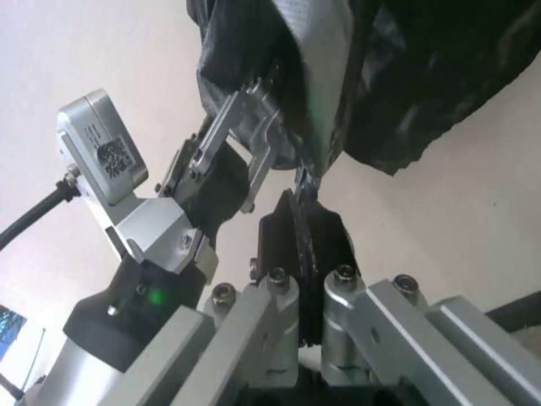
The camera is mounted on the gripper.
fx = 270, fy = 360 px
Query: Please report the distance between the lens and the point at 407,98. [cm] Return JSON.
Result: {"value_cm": 26.7}
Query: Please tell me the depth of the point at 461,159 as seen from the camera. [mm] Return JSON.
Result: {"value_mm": 361}
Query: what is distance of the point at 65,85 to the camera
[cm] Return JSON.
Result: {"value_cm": 40.9}
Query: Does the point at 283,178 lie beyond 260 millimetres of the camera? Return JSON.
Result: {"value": true}
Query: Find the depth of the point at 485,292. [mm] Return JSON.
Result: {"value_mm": 485}
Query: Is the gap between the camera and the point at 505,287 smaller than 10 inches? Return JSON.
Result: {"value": false}
